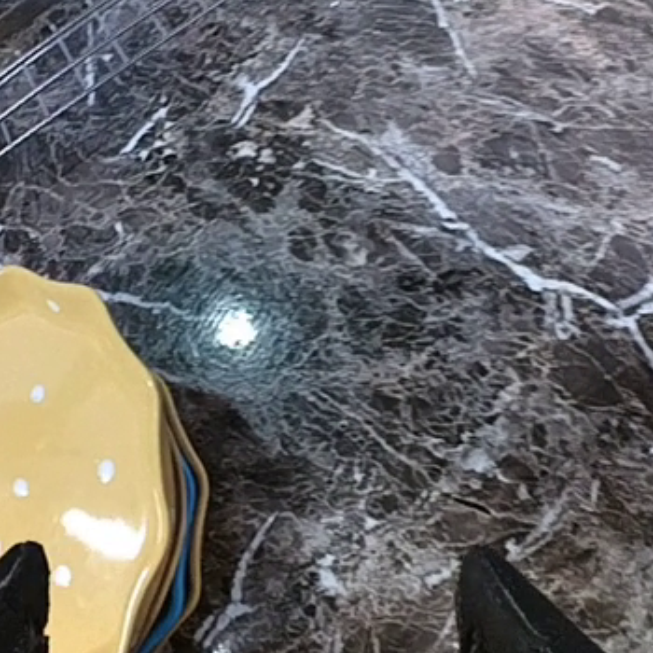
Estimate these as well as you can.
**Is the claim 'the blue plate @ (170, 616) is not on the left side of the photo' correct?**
No

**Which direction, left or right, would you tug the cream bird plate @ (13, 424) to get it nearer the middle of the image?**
Right

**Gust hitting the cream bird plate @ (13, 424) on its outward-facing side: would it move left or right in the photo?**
Right

